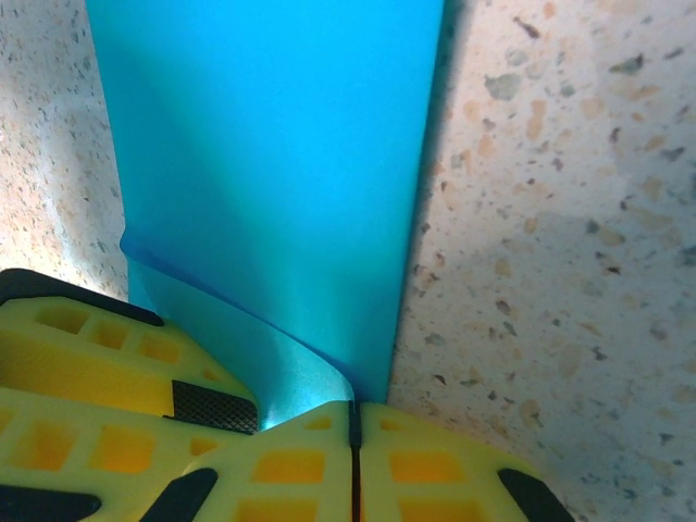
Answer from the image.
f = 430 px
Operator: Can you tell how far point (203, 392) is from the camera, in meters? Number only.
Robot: 0.102
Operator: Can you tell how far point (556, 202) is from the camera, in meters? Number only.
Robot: 0.059
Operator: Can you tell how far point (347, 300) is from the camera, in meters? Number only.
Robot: 0.084
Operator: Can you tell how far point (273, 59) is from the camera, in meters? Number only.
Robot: 0.075
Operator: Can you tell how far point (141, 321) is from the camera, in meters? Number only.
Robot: 0.114
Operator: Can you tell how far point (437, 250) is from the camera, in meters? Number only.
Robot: 0.072
